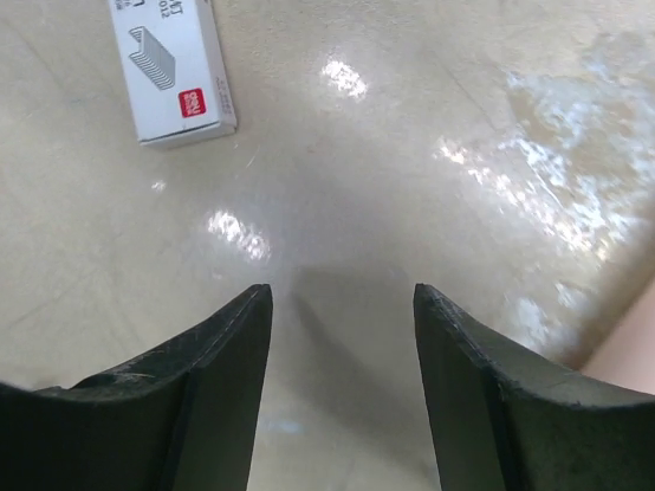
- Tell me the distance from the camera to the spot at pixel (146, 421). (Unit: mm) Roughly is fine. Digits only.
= 58
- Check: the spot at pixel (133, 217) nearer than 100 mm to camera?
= nope
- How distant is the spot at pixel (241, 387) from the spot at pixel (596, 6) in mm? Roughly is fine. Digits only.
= 157
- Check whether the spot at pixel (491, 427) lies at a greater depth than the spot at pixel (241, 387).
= nope
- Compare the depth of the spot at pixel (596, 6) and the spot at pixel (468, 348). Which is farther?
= spot at pixel (596, 6)
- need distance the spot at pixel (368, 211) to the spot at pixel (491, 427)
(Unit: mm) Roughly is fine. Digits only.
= 101
